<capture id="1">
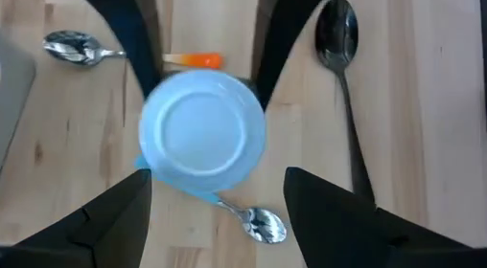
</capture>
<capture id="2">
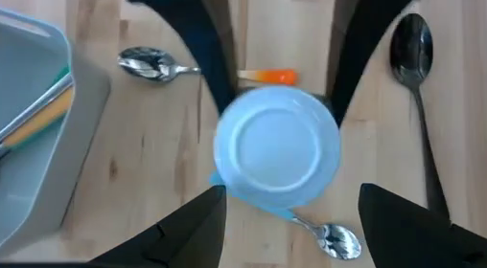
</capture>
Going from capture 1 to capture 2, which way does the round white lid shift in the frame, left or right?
right
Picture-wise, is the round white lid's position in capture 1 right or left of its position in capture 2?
left
